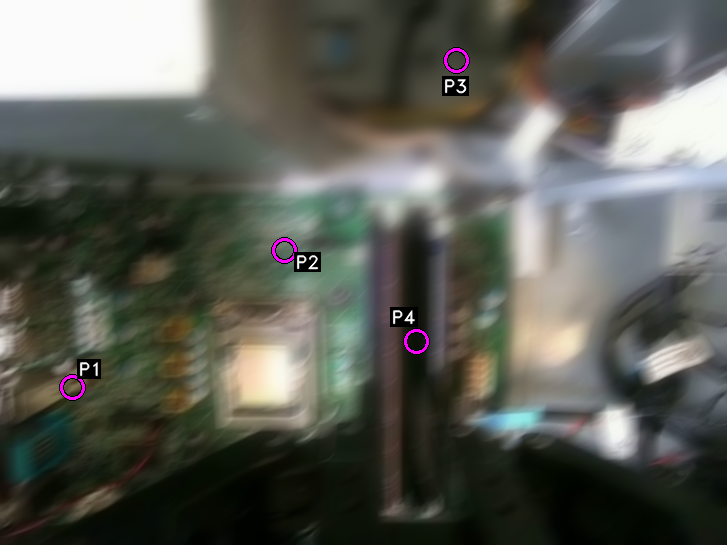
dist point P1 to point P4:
178 millimetres
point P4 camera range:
208 millimetres
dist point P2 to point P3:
124 millimetres
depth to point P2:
219 millimetres
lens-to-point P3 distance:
216 millimetres
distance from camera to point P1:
229 millimetres
